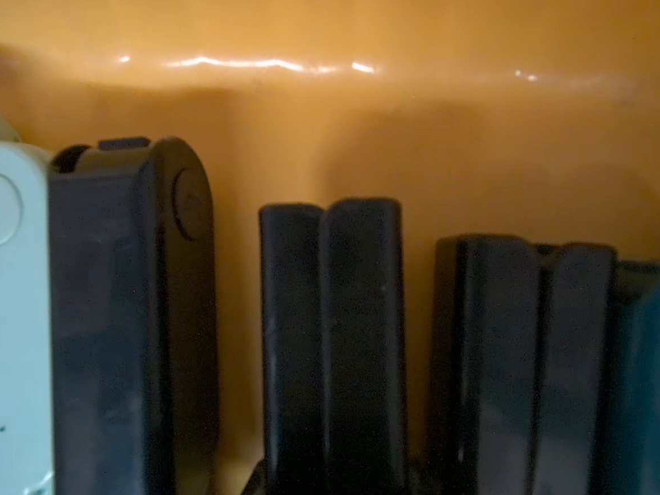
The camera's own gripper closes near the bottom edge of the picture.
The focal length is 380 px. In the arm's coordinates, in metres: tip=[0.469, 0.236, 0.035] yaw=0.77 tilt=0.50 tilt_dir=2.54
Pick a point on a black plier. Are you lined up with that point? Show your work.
Black plier: pixel (122, 368)
Going straight down, the gripper lands at: (341, 479)
Gap right in the image ≈ -0.045 m
Gap up in the image ≈ 0.028 m
Image right, in the arm's axes = (cos(yaw), sin(yaw)) = (cos(0.77), sin(0.77)) = (0.718, 0.696)
Image up, in the arm's axes = (-sin(yaw), cos(yaw)) = (-0.696, 0.718)
Move = gap right × image right + gap up × image up = -0.045 × (0.718, 0.696) + 0.028 × (-0.696, 0.718) = (-0.052, -0.011) m
Target = tip + move = (0.469, 0.236) + (-0.052, -0.011) = (0.417, 0.225) m
Length of the move = √((-0.052)² + (-0.011)²) = 0.053 m
Lined up (within 0.02 m)? 0.053 ≥ 0.02, so no
